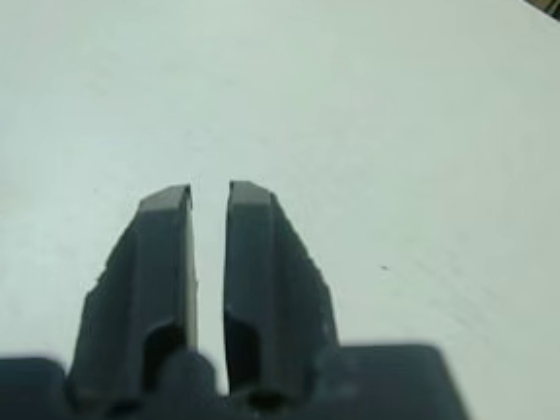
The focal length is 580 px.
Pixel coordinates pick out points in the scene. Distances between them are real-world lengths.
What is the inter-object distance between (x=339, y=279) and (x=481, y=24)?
32.6 cm

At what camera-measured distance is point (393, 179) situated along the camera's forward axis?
1.030 feet

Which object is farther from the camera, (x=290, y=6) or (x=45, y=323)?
(x=290, y=6)

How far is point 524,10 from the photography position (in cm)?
54.2

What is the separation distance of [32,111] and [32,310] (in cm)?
10.4

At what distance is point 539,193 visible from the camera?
0.353 m

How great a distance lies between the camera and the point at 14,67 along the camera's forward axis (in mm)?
268

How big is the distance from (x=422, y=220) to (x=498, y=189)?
0.222ft

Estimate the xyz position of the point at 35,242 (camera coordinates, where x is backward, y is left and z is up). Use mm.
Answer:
(-209, 92, -12)

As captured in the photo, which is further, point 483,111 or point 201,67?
point 483,111

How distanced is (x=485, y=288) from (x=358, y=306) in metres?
0.071

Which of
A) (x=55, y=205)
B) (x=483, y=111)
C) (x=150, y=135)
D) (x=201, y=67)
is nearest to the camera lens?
(x=55, y=205)

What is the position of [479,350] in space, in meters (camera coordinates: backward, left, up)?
(-0.255, -0.083, -0.060)

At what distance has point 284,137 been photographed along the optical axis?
12.04 inches

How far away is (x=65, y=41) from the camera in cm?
29.5

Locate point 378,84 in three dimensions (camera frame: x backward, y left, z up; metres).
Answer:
(-0.374, -0.061, 0.079)

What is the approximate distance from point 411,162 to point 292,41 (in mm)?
113

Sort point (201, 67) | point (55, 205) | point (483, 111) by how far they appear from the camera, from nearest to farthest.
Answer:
point (55, 205), point (201, 67), point (483, 111)

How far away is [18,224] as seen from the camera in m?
0.211

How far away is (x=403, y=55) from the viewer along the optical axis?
411mm

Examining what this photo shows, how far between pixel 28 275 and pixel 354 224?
5.92 inches

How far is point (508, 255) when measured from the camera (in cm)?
30.5

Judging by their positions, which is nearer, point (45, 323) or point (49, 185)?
point (45, 323)
